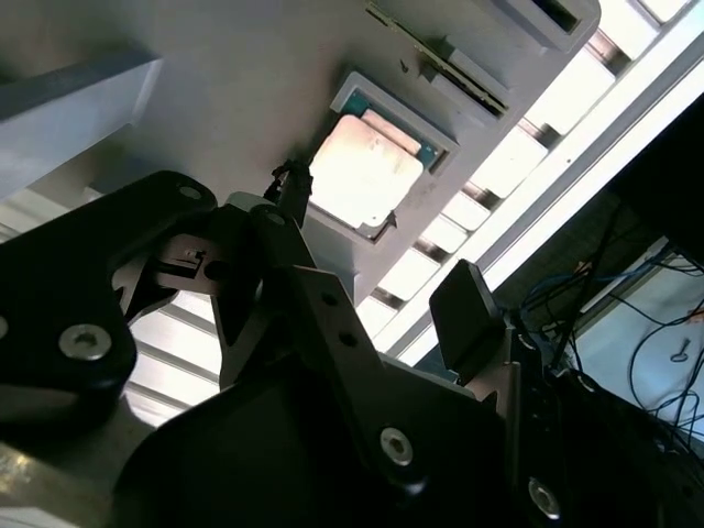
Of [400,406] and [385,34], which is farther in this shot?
[385,34]

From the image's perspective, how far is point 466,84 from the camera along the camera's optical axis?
0.16 meters

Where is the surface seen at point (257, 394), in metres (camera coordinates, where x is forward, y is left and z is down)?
(0.071, 0.015, 0.022)

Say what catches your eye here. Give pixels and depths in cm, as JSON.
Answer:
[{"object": "cpu", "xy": [362, 169], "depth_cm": 18.9}]

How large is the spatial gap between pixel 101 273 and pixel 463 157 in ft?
0.55

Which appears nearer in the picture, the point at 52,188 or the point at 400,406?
the point at 400,406

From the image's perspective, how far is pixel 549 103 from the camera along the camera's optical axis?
0.20 metres

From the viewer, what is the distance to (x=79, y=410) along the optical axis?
58 mm

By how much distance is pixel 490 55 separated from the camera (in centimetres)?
17.8

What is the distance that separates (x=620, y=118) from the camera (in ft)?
0.66

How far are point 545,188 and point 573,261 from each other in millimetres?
1168

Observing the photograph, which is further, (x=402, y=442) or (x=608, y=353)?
(x=608, y=353)

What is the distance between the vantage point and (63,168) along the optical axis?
20.6cm

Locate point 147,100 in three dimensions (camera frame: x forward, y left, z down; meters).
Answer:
(0.188, 0.088, -0.070)

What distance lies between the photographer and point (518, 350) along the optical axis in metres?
0.11

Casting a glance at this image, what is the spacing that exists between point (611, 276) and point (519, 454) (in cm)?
109.6

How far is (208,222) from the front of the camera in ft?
0.35

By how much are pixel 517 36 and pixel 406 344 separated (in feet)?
0.59
